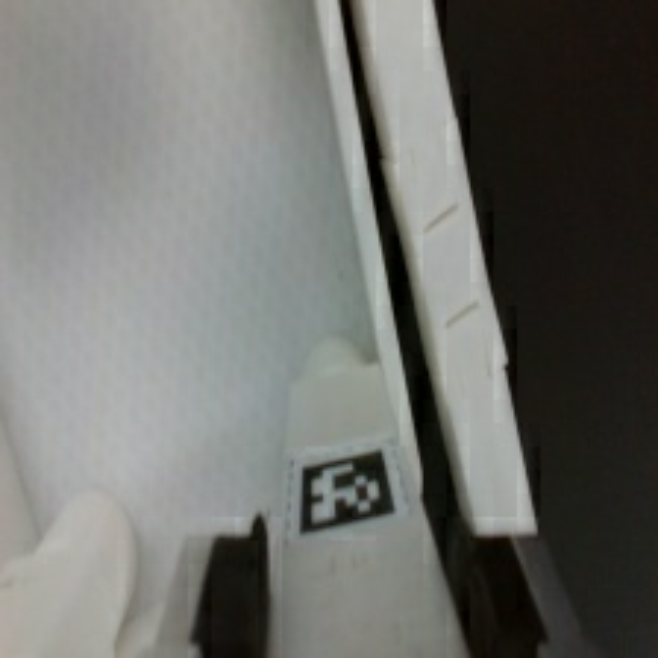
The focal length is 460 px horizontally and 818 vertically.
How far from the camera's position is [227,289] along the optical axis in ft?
0.580

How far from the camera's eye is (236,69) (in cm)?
16.7

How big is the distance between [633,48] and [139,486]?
0.698 ft

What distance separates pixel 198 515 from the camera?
18.7 centimetres

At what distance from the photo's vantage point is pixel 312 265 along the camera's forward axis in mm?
177

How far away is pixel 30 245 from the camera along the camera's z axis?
0.171 meters

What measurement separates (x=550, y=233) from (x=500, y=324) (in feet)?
0.090

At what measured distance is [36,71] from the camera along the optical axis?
0.164 m

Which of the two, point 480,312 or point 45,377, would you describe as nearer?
point 480,312

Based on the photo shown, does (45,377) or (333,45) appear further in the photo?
(45,377)

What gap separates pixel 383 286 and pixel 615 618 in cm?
14.5

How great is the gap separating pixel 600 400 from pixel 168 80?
183mm

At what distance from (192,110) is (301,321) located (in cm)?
5.9

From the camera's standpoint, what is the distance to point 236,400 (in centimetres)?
18.2

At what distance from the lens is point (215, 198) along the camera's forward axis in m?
0.172

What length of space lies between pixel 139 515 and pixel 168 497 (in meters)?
0.012

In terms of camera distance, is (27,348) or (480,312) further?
(27,348)

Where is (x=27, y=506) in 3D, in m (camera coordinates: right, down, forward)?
(-0.118, 0.040, 0.180)

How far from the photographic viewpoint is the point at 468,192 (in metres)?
0.150

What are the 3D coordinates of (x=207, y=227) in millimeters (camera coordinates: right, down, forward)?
(-47, -20, 173)

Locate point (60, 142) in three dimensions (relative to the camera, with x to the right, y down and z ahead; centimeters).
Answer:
(-9.8, -3.7, 16.7)
